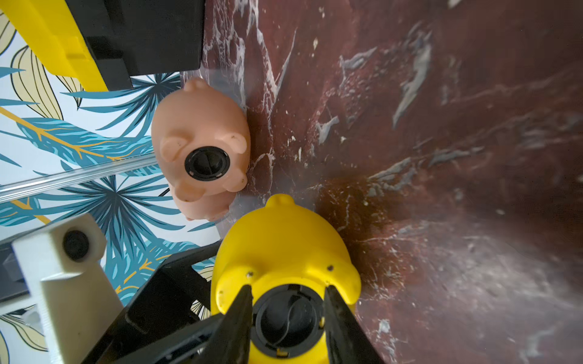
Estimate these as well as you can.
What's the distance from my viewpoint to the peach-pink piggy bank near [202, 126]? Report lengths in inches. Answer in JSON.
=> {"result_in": 7.4}
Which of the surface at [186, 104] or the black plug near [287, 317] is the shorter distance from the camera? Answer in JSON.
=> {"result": "black plug near [287, 317]"}
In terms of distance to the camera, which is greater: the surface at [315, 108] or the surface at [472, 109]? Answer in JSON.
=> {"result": "surface at [315, 108]"}
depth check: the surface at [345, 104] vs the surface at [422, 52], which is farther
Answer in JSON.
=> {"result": "surface at [345, 104]"}
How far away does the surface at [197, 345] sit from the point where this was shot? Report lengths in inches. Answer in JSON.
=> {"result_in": 4.0}
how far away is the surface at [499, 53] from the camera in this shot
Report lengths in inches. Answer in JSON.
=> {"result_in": 2.7}
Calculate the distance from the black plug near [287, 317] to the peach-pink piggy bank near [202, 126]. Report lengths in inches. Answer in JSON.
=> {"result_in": 6.3}
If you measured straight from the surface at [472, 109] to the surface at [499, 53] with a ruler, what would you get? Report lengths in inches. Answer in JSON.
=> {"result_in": 0.7}
